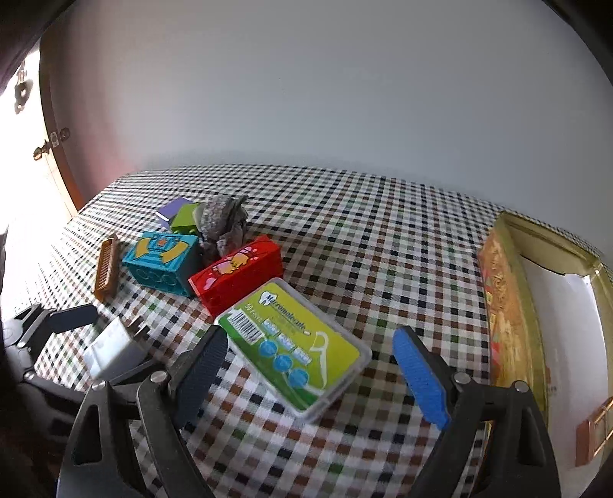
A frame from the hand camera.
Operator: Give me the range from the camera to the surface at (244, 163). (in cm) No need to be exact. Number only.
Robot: 37
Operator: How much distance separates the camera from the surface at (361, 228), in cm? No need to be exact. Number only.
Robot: 23
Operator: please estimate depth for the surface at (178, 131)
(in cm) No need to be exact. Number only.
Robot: 35
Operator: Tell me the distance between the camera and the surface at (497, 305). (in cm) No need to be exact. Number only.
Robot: 13
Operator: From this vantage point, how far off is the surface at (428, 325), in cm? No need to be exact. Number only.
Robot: 15
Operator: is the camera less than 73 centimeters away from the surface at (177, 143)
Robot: Yes.
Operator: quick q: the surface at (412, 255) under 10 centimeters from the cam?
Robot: No.
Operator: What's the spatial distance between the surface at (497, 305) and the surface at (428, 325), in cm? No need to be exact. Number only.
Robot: 6
